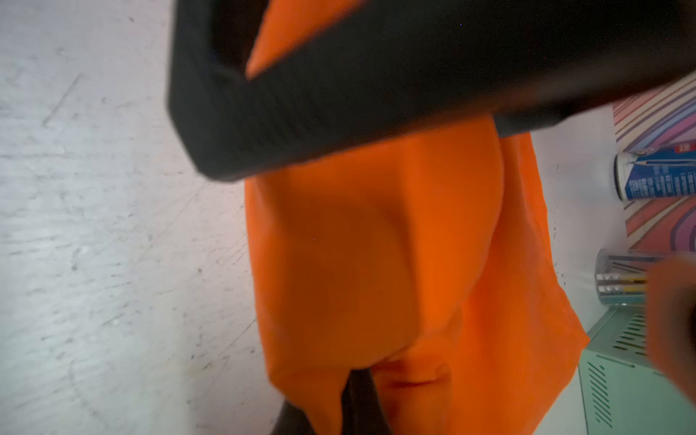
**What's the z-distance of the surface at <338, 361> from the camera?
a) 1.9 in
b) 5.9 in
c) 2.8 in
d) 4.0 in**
c

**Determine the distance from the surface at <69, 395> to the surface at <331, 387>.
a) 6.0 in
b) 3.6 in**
b

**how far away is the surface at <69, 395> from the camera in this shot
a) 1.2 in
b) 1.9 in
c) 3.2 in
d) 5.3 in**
c

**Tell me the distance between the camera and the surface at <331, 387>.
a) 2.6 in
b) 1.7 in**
a

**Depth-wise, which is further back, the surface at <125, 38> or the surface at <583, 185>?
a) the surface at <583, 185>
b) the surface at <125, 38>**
a

